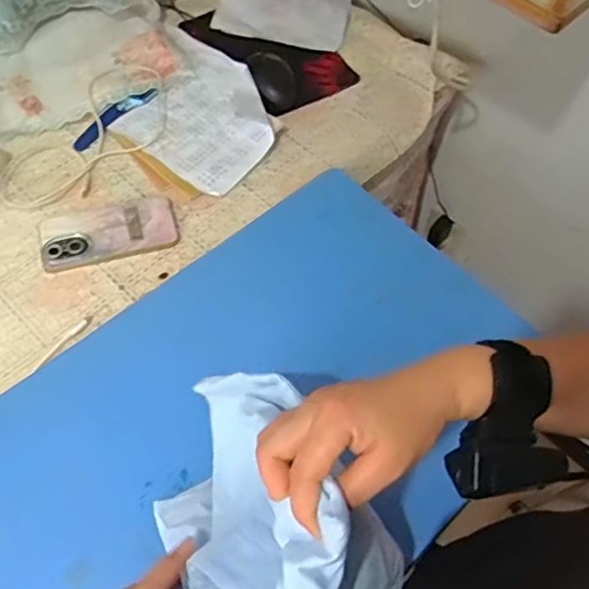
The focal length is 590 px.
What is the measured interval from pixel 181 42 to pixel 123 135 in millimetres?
210

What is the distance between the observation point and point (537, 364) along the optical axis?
35.6 centimetres

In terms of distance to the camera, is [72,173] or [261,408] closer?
[261,408]

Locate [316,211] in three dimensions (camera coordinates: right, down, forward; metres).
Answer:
(0.028, -0.104, 0.742)

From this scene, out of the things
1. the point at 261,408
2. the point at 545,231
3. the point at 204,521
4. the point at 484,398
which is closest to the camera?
the point at 484,398

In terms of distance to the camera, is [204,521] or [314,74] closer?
[204,521]

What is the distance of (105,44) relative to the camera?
0.884 meters

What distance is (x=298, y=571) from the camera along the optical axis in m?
0.328

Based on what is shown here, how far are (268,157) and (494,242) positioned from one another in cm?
52.3

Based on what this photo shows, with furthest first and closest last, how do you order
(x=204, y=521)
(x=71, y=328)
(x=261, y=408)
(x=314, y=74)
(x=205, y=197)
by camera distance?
(x=314, y=74), (x=205, y=197), (x=71, y=328), (x=204, y=521), (x=261, y=408)

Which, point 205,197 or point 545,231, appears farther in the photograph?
point 545,231

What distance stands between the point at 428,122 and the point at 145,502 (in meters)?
0.670

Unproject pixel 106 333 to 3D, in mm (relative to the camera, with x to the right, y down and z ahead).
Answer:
(-218, 45, 684)

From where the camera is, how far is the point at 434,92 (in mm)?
892

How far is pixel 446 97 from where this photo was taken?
895mm

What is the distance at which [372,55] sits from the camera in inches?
37.14

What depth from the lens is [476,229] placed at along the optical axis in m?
1.136

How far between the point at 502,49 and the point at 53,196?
66.9cm

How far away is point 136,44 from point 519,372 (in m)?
0.779

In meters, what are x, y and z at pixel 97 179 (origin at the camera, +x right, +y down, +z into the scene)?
(-0.263, -0.154, 0.788)

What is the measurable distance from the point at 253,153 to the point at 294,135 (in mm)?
86

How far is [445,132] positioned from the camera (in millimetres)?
1044

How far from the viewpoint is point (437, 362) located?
34.1 centimetres
